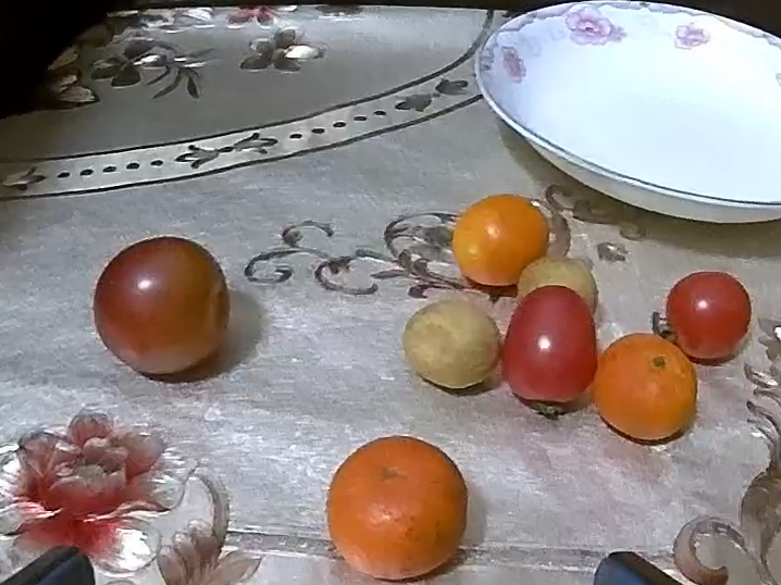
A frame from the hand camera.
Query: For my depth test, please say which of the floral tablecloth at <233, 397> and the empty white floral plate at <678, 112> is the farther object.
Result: The empty white floral plate, I'd say.
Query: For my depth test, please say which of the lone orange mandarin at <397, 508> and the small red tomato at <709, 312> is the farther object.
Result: The small red tomato, I'd say.
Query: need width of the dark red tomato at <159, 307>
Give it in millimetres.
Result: Around 41 mm across.
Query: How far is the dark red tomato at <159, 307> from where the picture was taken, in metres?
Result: It's about 0.226 m away.
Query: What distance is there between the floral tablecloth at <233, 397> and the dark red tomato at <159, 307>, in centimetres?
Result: It's about 3.6 cm.
